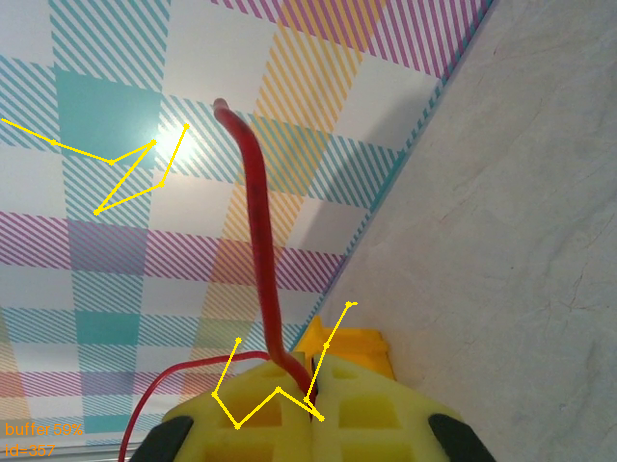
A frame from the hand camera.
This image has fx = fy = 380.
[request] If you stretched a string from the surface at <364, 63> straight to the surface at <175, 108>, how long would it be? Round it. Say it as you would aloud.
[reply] nineteen centimetres
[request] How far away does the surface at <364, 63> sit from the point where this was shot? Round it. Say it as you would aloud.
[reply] thirty-six centimetres
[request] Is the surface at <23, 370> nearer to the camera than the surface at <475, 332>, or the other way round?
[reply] the surface at <475, 332>
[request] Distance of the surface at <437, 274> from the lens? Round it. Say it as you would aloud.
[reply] thirty-four centimetres
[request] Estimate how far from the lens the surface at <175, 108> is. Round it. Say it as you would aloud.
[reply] thirty-seven centimetres
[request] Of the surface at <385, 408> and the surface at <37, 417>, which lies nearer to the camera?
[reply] the surface at <385, 408>
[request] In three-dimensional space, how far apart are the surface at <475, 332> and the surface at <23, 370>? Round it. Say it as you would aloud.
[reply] sixty-nine centimetres
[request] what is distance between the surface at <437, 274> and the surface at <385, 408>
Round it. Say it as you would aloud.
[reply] twenty-nine centimetres
